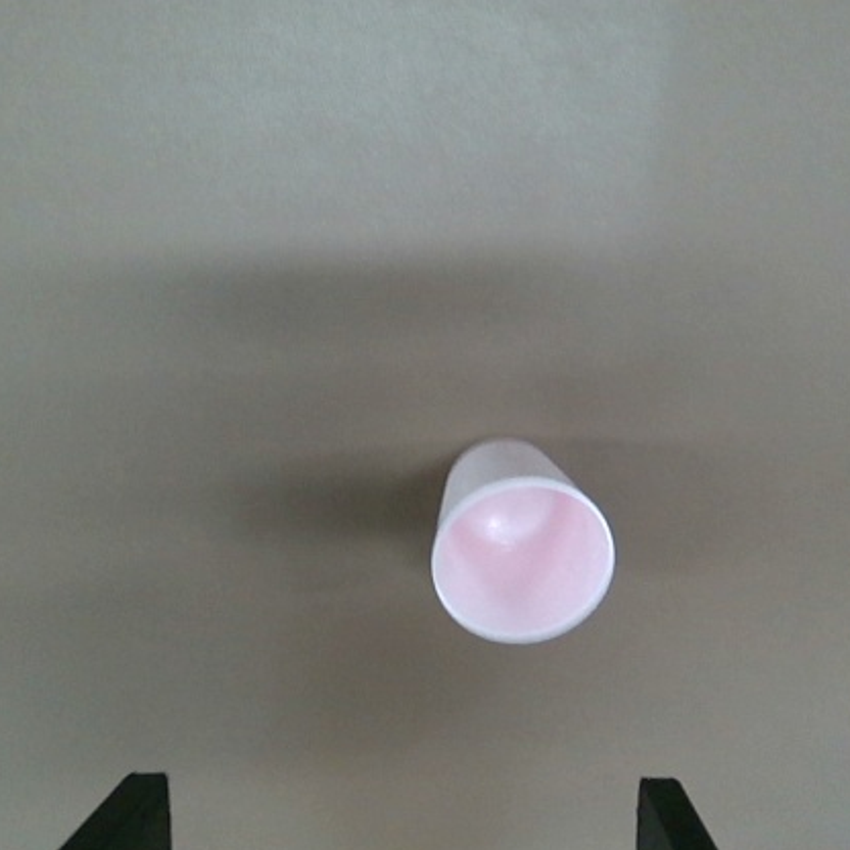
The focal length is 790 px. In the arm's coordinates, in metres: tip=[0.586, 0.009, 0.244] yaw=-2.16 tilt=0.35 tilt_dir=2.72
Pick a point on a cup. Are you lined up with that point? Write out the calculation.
Cup: at (507, 532)
Where the gripper would land: (402, 414)
Offset right in the picture ~ 0.051 m
Offset up in the picture ~ -0.063 m
Picture right, in the arm's axes = (cos(yaw), sin(yaw)) = (cos(-2.16), sin(-2.16)) = (-0.556, -0.831)
Picture up, in the arm's axes = (-sin(yaw), cos(yaw)) = (0.831, -0.556)
Move = offset right * picture right + offset up * picture up = 0.051 * (-0.556, -0.831) + (-0.063) * (0.831, -0.556) = (-0.081, -0.007) m
Target = tip + move = (0.586, 0.009) + (-0.081, -0.007) = (0.505, 0.002) m
Length of the move = sqrt((-0.081)**2 + (-0.007)**2) = 0.081 m
Lined up (within 0.02 m)? 0.081 >= 0.02, so no
